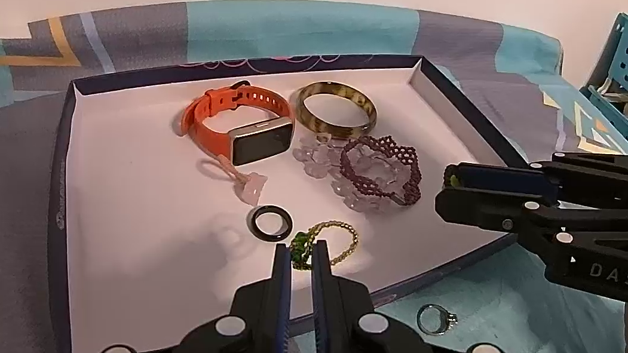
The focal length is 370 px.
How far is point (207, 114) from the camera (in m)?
0.249
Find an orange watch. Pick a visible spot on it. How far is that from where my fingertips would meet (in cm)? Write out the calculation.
Where the fingertips would meet: pixel (297, 255), depth ≈ 13.1 cm
Orange watch: pixel (263, 139), depth ≈ 22.0 cm
Forward = object depth − fingertip depth = 22.0 − 13.1 = 8.9 cm
Right of the fingertips ≈ -2.1 cm
Down from the fingertips ≈ -4.7 cm
Total distance = √(forward² + right² + down²) = √(8.9² + (-2.1)² + (-4.7)²) = 10.3 cm
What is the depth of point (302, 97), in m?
0.277
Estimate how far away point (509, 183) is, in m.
0.170
